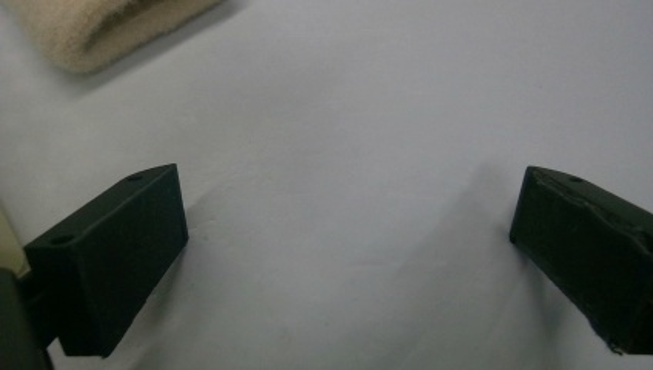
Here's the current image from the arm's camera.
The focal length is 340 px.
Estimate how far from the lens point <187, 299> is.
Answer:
Estimated at 3.6 inches.
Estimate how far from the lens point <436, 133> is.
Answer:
Estimated at 4.5 inches.
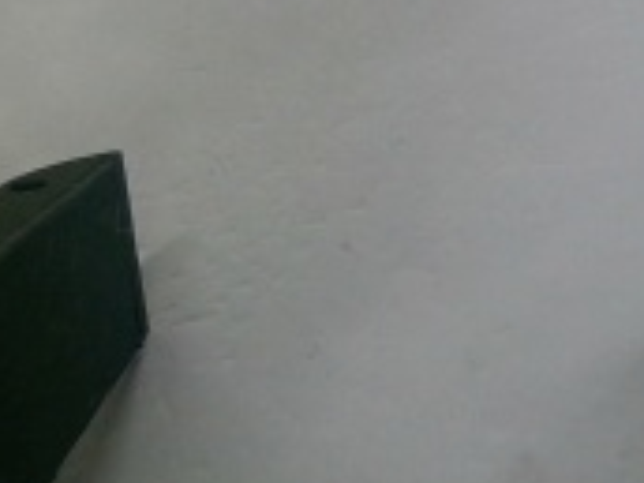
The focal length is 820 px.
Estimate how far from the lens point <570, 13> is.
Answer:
Estimated at 4.5 inches.
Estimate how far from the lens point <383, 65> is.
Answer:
Estimated at 4.5 inches.
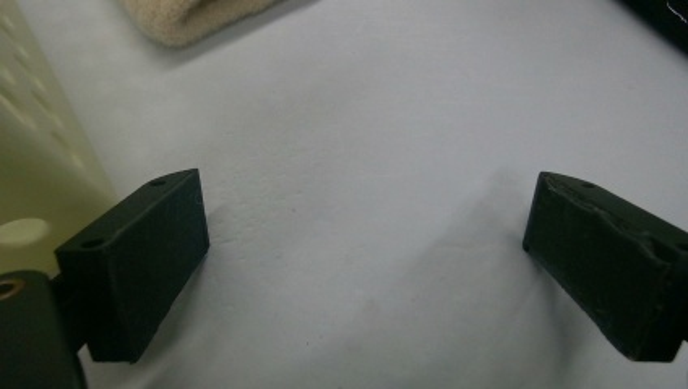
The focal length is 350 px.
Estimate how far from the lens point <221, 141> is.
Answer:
Estimated at 4.5 inches.
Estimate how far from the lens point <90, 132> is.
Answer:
Estimated at 4.5 inches.
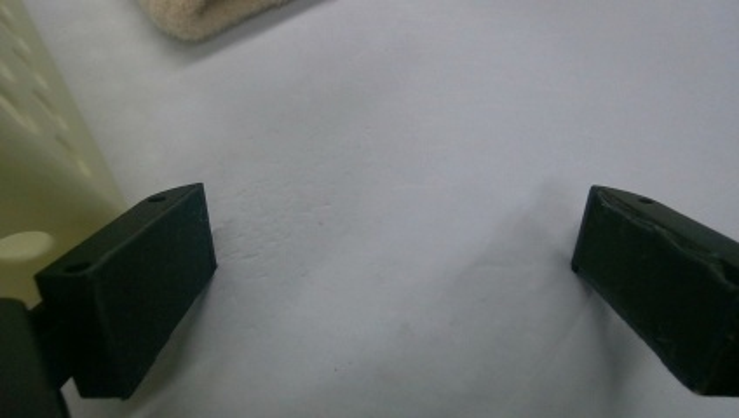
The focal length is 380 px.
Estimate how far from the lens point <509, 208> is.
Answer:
Estimated at 4.1 inches.
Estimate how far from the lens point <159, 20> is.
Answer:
Estimated at 4.7 inches.
